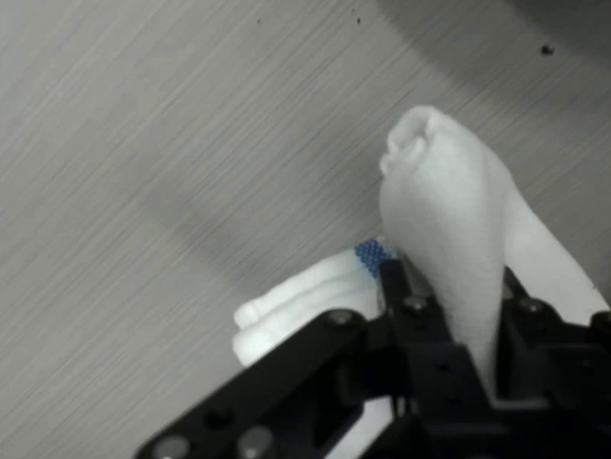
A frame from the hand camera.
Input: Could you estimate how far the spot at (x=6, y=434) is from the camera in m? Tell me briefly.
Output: Close to 0.372 meters.
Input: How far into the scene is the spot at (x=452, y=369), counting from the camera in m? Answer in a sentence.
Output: The spot at (x=452, y=369) sits about 0.096 meters away.
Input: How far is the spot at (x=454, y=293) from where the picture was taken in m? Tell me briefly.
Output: About 0.137 meters from the camera.
